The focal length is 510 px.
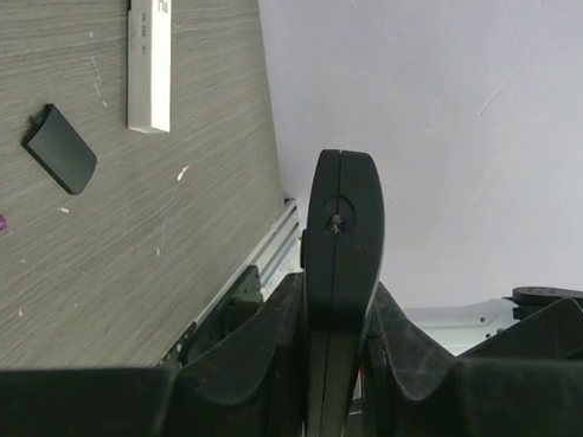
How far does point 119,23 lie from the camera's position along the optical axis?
43.7 centimetres

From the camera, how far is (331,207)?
0.087 metres

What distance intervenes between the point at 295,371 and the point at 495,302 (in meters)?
0.530

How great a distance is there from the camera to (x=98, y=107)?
41.4cm

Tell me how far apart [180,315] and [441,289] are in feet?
1.618

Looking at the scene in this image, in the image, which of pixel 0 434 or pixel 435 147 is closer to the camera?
pixel 0 434

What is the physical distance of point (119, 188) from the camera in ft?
1.440

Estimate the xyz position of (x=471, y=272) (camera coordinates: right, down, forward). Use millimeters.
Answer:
(301, 91, 831)

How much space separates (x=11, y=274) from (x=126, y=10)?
0.240 meters

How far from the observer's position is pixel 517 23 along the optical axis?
26.44 inches

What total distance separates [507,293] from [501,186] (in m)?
0.190

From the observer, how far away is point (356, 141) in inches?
31.30

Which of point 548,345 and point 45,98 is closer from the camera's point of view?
point 548,345

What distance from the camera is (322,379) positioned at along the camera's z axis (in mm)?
98

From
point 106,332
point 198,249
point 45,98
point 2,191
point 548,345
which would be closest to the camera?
point 548,345

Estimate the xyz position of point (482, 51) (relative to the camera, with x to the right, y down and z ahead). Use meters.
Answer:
(0.271, -0.236, 0.697)

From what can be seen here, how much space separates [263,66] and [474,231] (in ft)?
1.367

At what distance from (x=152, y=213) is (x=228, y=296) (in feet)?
0.582

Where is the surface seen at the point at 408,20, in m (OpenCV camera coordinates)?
(0.166, -0.280, 0.707)

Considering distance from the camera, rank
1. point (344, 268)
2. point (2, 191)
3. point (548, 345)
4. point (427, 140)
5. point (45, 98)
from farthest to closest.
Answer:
point (427, 140), point (45, 98), point (2, 191), point (548, 345), point (344, 268)

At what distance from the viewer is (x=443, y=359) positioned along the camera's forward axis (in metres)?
0.079

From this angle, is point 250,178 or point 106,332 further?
point 250,178

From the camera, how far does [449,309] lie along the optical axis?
1.845ft
